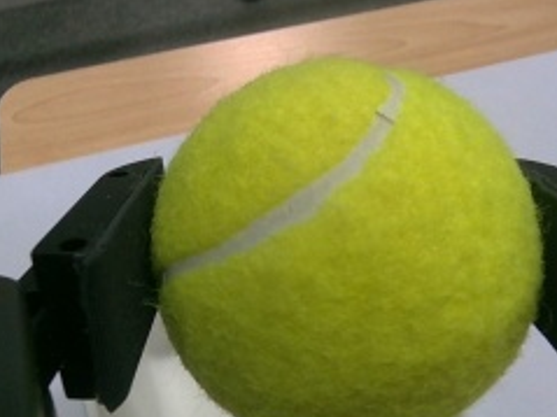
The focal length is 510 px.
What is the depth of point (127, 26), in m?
1.387
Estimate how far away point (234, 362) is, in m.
0.082
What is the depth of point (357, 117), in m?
0.077
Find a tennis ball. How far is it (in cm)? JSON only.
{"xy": [346, 231], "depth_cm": 7.3}
